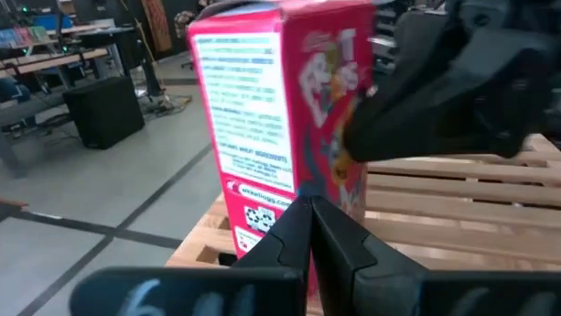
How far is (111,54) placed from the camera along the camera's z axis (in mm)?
3475

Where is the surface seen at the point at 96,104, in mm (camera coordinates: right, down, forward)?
(-1692, -489, 2736)

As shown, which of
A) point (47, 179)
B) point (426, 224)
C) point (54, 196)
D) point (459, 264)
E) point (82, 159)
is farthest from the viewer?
point (82, 159)

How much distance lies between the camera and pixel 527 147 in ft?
0.788

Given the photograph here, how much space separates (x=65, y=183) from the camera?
2389mm

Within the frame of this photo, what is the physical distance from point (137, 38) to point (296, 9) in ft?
13.979

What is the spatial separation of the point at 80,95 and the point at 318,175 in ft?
10.307

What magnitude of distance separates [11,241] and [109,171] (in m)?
0.812

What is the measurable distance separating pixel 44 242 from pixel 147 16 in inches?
159.44

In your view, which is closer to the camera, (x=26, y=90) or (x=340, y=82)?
(x=340, y=82)

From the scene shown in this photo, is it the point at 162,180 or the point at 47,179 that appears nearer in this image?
the point at 162,180

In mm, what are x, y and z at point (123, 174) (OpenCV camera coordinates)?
(-1289, 135, 2438)

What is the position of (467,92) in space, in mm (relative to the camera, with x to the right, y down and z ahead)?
(79, -28, 123)

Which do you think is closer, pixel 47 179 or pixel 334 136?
pixel 334 136

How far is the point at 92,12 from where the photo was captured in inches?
136.34

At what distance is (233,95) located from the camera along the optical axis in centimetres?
10.6

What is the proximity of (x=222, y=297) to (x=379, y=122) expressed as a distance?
0.359ft

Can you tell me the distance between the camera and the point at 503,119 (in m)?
0.130

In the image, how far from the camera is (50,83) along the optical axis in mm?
3252

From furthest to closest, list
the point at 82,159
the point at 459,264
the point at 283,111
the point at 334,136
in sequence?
the point at 82,159
the point at 459,264
the point at 334,136
the point at 283,111

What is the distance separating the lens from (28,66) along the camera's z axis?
2.500m

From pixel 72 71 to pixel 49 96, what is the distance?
57.1cm

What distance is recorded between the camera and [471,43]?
0.416 feet
